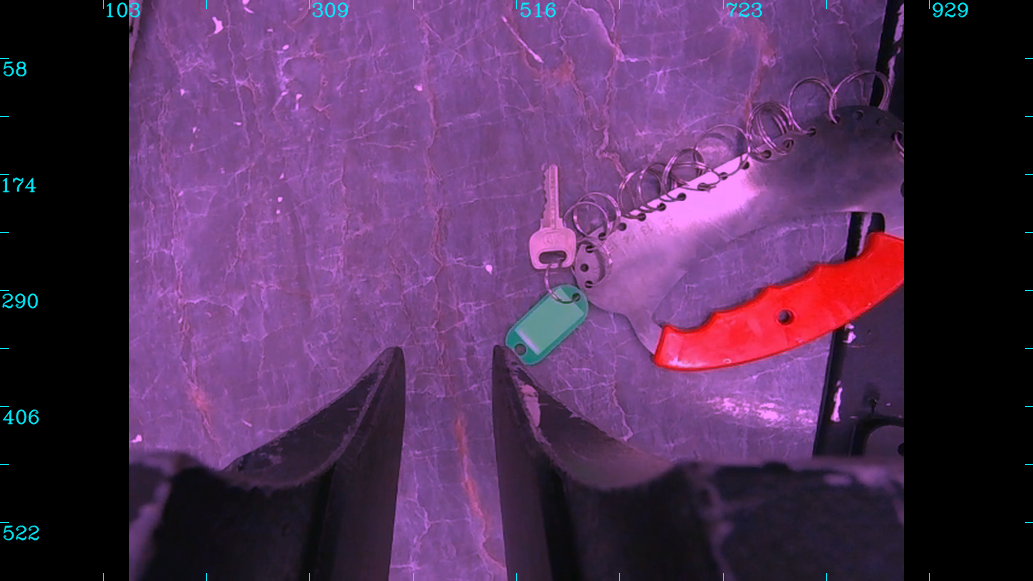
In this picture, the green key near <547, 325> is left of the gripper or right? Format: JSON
{"result": "right"}
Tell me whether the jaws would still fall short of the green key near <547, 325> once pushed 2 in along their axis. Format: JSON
{"result": true}
